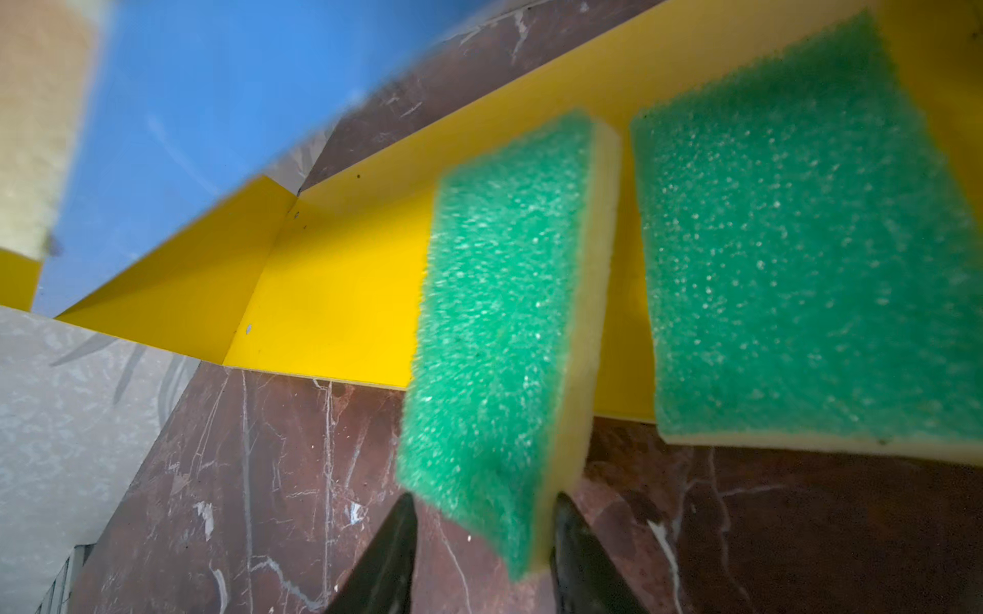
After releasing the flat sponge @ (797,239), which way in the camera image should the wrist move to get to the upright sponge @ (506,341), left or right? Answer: Left
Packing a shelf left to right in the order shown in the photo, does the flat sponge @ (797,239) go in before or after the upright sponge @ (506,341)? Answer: After
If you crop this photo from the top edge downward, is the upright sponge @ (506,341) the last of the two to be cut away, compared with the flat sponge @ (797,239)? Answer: Yes
